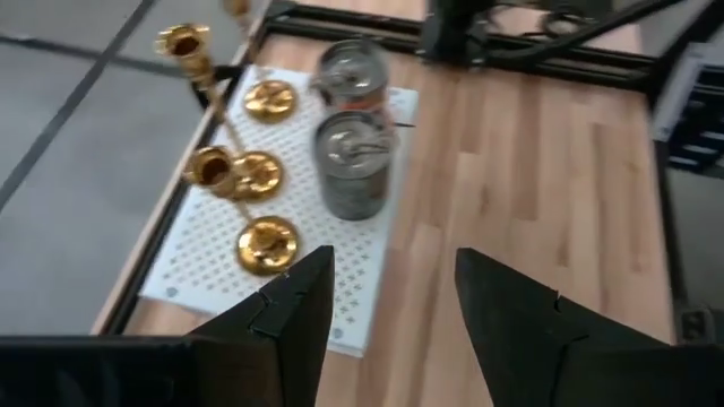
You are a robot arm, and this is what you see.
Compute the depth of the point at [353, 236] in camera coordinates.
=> roughly 0.389 meters
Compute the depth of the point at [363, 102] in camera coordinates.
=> roughly 0.373 meters
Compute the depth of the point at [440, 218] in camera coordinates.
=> roughly 0.567 meters
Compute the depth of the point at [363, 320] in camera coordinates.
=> roughly 0.351 meters
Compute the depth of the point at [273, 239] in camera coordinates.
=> roughly 0.379 meters
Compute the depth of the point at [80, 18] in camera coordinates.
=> roughly 2.034 meters
